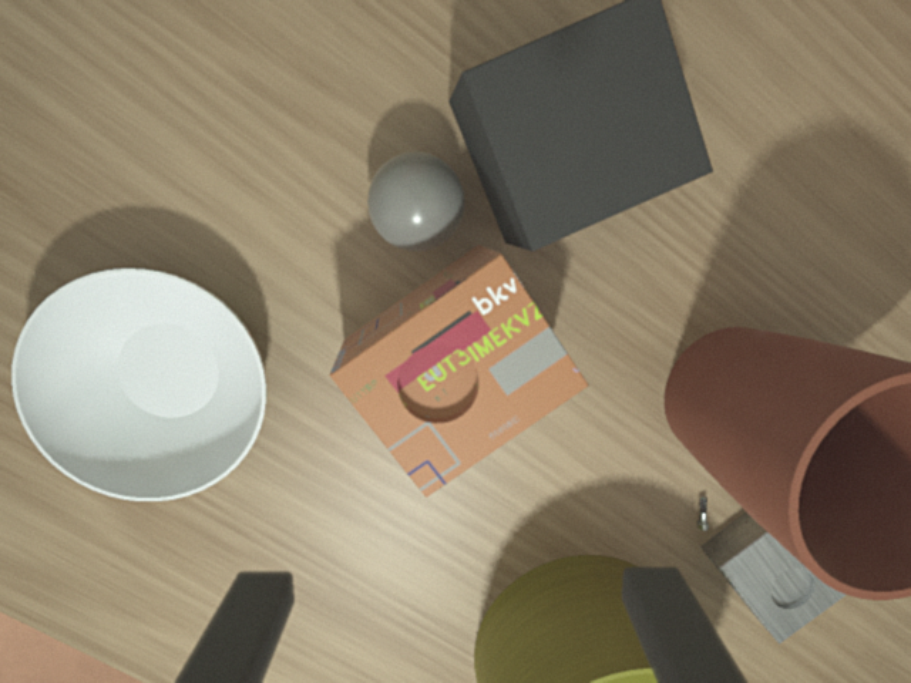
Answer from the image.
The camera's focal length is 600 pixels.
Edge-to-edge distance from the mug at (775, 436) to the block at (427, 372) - 2.4 in
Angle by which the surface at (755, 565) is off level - 0°
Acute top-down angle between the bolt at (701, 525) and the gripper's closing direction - 88°
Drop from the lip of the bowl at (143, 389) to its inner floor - 1.2 in
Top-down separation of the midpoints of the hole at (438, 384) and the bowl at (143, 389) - 5.0 in
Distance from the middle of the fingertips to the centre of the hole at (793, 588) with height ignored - 9.5 in
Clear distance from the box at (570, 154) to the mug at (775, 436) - 3.2 in
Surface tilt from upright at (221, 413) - 56°
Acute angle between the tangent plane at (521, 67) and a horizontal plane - 0°
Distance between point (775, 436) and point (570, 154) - 5.1 in
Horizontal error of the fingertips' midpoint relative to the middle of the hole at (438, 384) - 0.2 in
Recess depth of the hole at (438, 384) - 0.3 in
